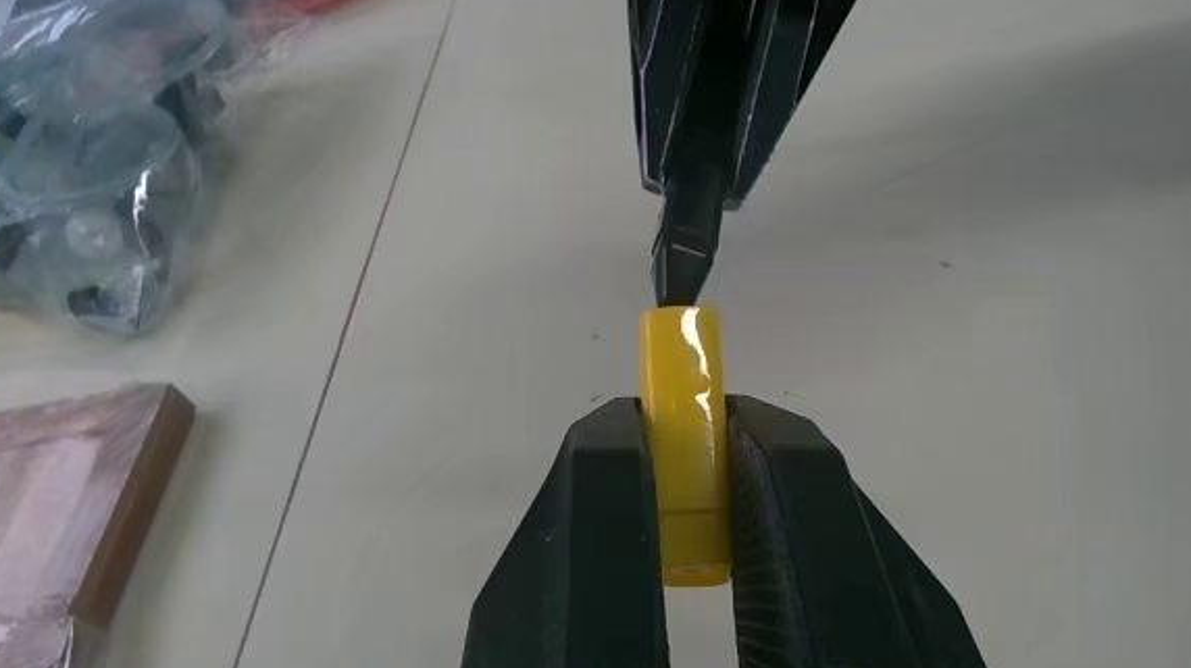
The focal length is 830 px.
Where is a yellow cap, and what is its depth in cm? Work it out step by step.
Position in the image: (677, 336)
Endpoints: (676, 309), (696, 585)
Span in the image = sqrt((696 - 676)^2 + (585 - 309)^2) = 277 px
True span ≈ 3.3 cm
Distance = focal length * true span / span in the image = 830 * 3.3 / 277 = 9.9 cm
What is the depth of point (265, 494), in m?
0.272
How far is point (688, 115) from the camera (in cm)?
12.7
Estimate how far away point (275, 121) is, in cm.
42.4
